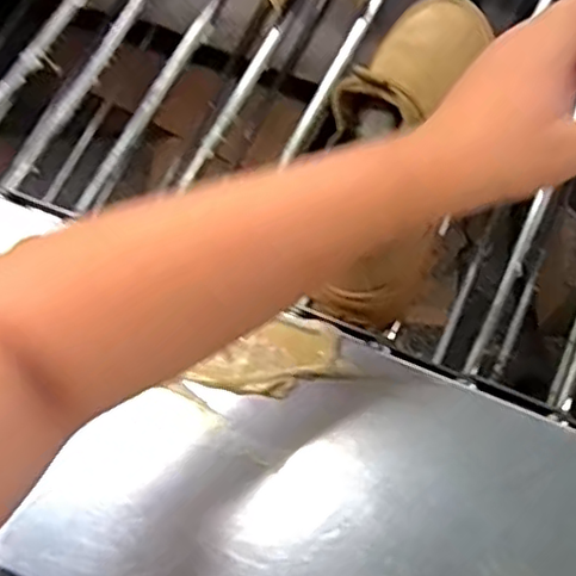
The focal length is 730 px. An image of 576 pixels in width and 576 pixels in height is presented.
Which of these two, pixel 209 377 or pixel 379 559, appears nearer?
pixel 379 559

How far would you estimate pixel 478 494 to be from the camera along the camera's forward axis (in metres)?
0.472

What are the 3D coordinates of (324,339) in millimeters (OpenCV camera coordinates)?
(29, 39, 535)

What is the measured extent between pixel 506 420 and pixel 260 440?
173 mm

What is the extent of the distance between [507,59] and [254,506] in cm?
33.5

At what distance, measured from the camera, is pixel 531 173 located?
33.8 centimetres

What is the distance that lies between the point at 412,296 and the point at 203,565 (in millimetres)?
243

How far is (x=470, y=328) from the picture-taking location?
126.4cm

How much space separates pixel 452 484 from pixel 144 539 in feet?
0.704

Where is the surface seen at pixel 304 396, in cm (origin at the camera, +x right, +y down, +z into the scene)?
(1.4, 7.8, 51.9)

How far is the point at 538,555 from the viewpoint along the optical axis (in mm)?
452

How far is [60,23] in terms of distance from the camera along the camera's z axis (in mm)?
750

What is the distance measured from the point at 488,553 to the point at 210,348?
0.238m

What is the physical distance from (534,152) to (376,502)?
0.267 metres

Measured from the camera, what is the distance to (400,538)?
47.2 cm

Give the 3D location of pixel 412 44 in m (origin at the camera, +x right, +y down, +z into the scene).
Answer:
(0.106, -0.203, 0.607)

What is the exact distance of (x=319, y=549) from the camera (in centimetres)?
48.6

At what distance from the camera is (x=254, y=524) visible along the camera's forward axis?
502 millimetres

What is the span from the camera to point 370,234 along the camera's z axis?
35.4cm
